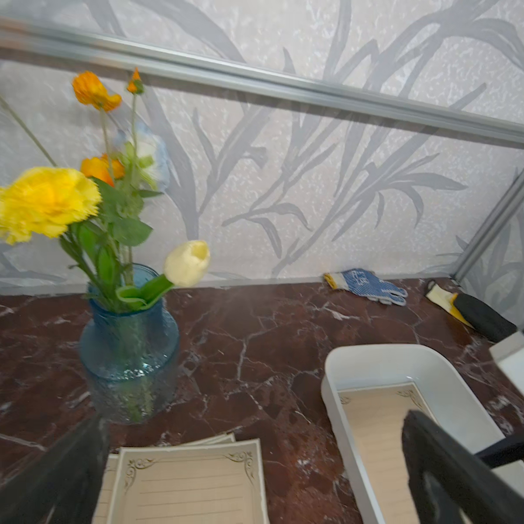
A puck slides from the vase horizontally toward the left border of the image. Will it go over the image's central vertical line? Format: JSON -> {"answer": "no"}
Does the vase come before or after the image centre in a left-to-right scan? Format: JSON -> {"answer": "before"}
